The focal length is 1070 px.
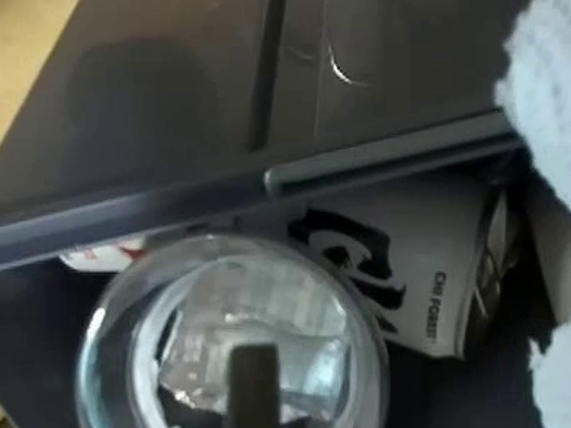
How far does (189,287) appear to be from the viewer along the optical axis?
0.267 metres

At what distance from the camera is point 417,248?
0.311 metres

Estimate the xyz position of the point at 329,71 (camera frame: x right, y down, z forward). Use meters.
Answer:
(0.013, -0.041, 0.318)

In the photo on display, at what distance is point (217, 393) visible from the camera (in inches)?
10.23

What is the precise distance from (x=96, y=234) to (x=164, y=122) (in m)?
0.050

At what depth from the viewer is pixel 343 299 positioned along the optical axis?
10.28 inches

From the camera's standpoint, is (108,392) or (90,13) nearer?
(108,392)

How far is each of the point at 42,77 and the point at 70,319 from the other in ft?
0.310

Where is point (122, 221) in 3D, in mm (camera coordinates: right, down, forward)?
(-44, 2, 286)

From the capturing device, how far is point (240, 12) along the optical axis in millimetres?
371

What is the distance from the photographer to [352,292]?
0.264 meters

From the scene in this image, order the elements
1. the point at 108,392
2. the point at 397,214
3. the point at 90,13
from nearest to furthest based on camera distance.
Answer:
the point at 108,392, the point at 397,214, the point at 90,13

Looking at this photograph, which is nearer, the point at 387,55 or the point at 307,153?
the point at 307,153

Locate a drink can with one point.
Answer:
[419, 266]

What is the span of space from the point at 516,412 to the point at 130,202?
0.474 feet

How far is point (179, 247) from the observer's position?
27.6cm

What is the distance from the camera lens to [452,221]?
0.321 m
